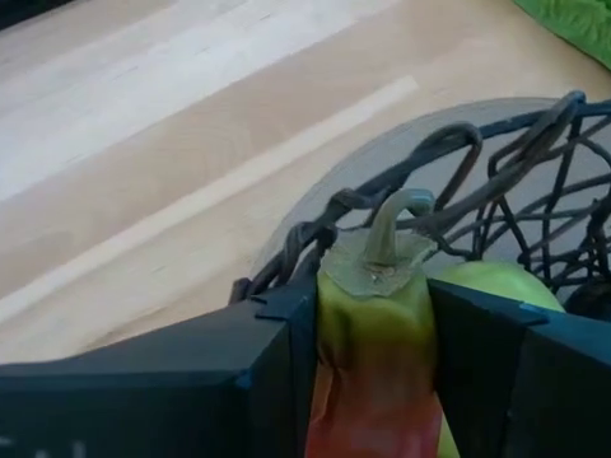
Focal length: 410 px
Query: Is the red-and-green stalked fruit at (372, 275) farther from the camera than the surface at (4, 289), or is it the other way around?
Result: the surface at (4, 289)
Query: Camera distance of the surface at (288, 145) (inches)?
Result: about 9.3 inches
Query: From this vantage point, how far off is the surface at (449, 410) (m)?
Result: about 0.087 meters
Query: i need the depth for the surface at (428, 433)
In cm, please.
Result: about 9.5 centimeters
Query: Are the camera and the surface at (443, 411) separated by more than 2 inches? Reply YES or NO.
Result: YES
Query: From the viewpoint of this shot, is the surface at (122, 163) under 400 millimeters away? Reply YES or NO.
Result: YES
